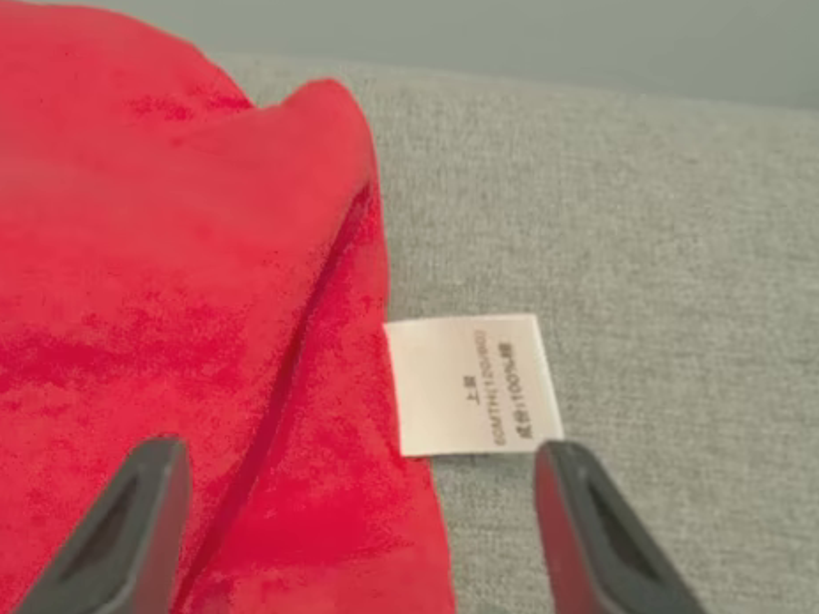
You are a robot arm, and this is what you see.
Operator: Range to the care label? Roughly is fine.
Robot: approx. 161 mm
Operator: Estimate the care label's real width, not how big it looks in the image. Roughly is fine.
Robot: approx. 29 mm
